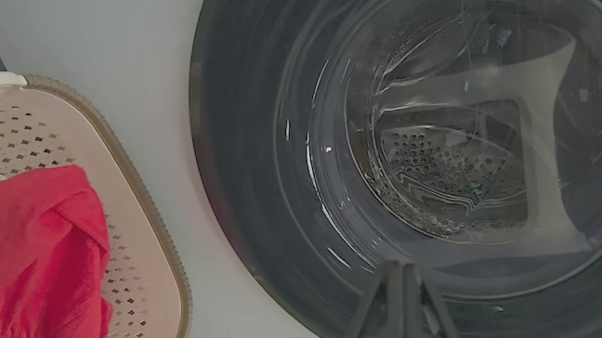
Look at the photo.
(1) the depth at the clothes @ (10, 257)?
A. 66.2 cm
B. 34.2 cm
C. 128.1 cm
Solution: B. 34.2 cm
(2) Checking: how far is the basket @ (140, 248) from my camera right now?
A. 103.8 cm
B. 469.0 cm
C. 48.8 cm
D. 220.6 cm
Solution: C. 48.8 cm
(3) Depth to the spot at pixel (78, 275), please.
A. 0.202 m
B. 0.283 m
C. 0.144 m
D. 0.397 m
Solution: D. 0.397 m
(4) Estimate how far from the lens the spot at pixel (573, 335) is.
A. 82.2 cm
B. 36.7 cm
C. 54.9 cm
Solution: B. 36.7 cm
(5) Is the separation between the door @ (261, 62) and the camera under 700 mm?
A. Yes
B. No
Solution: A. Yes
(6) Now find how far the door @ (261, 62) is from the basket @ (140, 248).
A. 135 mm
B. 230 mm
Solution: B. 230 mm
